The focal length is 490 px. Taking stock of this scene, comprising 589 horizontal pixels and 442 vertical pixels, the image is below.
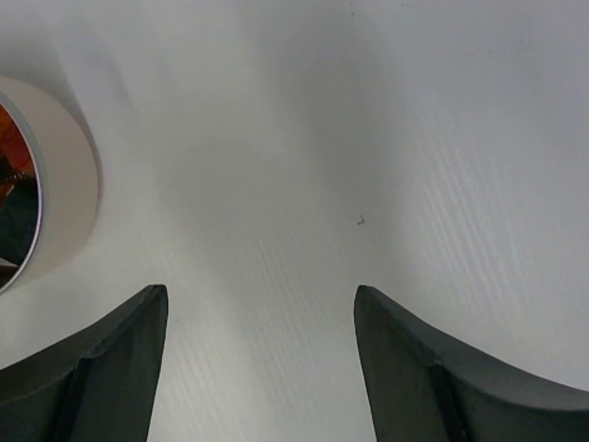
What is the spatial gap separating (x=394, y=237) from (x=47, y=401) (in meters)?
0.217

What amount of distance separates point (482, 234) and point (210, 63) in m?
0.168

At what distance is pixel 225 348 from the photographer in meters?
0.279

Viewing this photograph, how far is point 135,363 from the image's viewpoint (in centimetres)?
11.0

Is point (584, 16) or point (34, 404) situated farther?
point (584, 16)

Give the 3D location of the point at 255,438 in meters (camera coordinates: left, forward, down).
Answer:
(0.023, 0.286, 0.129)

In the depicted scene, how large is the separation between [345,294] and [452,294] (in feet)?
0.185

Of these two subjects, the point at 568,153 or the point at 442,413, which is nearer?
the point at 442,413

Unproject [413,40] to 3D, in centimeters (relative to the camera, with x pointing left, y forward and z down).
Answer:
(-5.9, 25.0, -9.0)

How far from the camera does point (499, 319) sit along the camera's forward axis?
26.7 centimetres

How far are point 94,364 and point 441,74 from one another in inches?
8.74

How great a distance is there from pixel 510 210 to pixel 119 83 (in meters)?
0.216

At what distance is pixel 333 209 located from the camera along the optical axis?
0.264m

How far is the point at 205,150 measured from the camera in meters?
0.264

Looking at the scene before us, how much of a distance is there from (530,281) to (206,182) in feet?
0.588

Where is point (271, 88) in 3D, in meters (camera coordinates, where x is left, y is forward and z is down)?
(0.012, 0.257, -0.069)

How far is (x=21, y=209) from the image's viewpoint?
228 mm

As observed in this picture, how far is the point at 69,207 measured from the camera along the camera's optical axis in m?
0.234

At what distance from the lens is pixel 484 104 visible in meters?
0.252

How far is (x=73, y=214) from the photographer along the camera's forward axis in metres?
0.240

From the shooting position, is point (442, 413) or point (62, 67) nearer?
point (442, 413)
